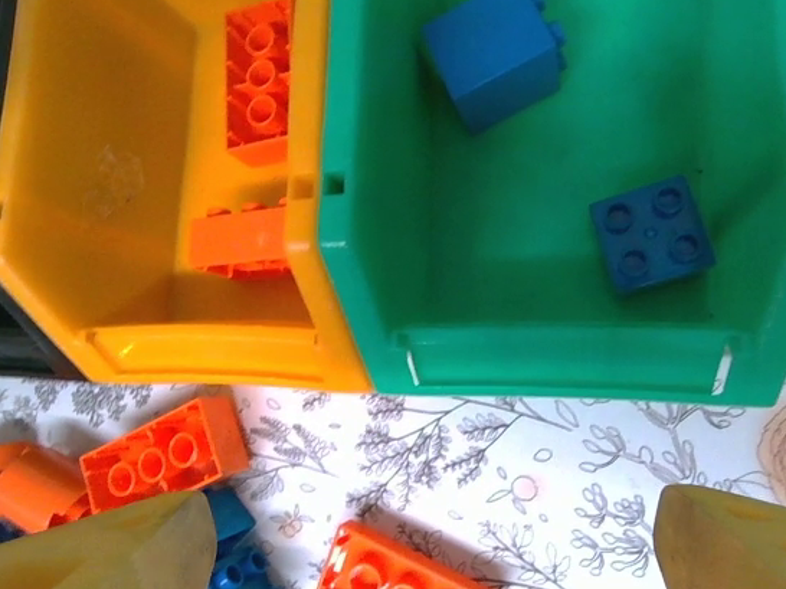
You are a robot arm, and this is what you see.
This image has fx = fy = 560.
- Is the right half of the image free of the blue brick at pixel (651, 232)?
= no
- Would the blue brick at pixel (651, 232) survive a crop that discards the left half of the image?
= yes
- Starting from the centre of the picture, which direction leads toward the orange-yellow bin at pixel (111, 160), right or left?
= left
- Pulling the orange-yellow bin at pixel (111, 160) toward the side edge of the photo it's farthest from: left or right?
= right
